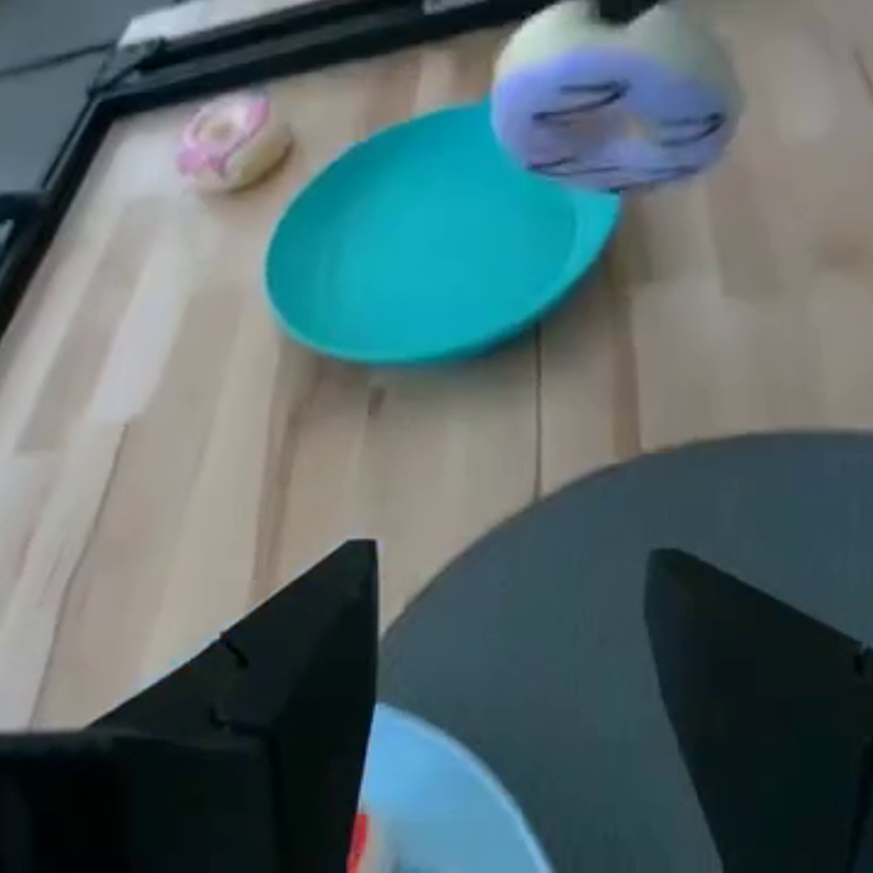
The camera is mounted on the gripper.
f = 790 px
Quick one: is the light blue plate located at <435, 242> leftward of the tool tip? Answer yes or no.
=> Yes
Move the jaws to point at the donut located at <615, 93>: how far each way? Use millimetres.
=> Right 39 mm, up 73 mm
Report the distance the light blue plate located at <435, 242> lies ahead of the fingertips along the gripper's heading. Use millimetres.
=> 358 mm
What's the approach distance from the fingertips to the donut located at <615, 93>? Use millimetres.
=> 163 mm
